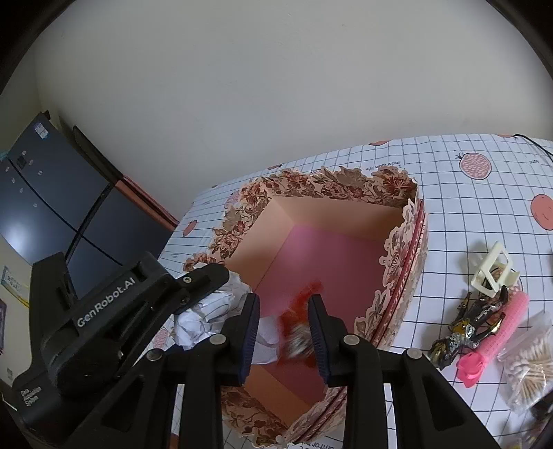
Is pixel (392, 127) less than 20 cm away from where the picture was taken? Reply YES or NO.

NO

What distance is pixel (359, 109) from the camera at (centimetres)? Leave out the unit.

38.7

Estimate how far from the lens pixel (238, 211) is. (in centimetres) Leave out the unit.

33.6

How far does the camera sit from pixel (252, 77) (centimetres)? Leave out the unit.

39.0

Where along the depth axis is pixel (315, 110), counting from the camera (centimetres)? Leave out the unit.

42.6

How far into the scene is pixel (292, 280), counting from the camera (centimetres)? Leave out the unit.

34.5

